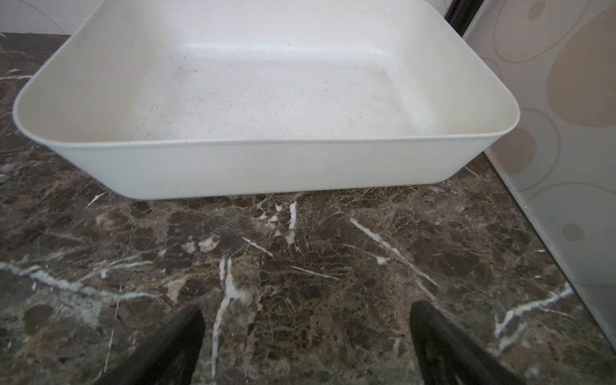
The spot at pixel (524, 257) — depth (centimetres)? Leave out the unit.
19.4
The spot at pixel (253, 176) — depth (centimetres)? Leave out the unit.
16.7
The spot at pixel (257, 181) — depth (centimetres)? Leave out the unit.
17.3
